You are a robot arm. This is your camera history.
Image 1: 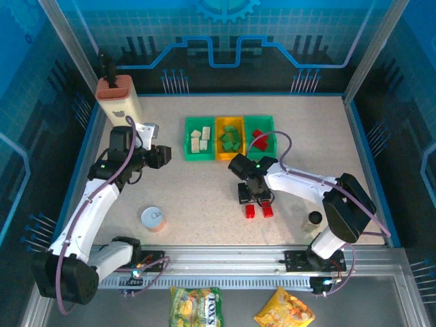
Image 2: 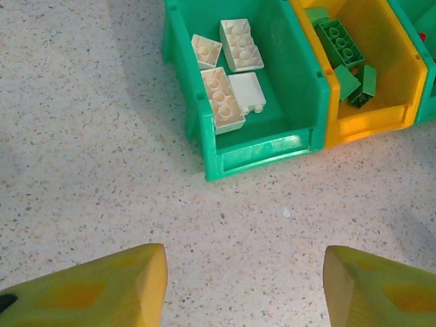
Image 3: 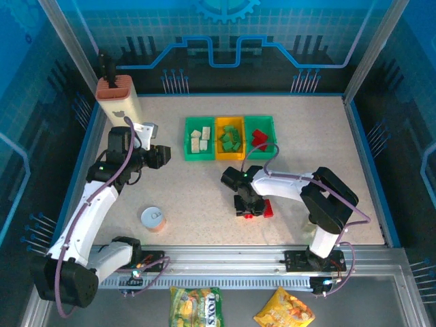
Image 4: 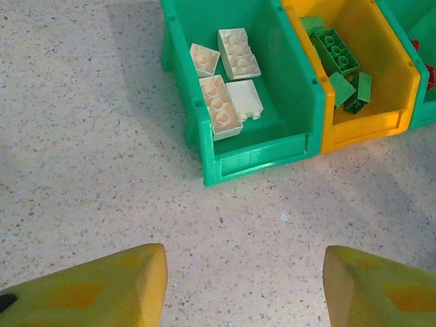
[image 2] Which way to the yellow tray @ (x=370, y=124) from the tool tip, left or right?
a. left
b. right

b.

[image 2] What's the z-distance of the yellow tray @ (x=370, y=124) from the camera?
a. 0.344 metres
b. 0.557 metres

a.

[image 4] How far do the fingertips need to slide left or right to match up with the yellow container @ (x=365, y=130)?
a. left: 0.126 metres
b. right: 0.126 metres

b.

